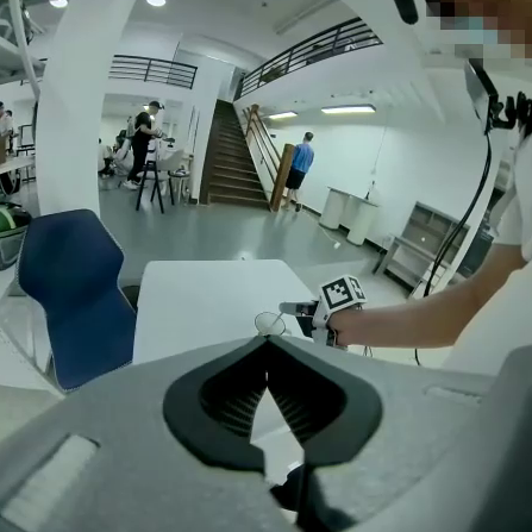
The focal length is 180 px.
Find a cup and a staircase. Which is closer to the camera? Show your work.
Cup: pixel (268, 325), depth ≈ 41.9 cm
Staircase: pixel (237, 167), depth ≈ 371.2 cm
Depths: 41.9 < 371.2
Closer to the camera: cup
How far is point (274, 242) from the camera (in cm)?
218.3
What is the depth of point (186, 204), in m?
2.593
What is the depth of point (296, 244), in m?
2.293
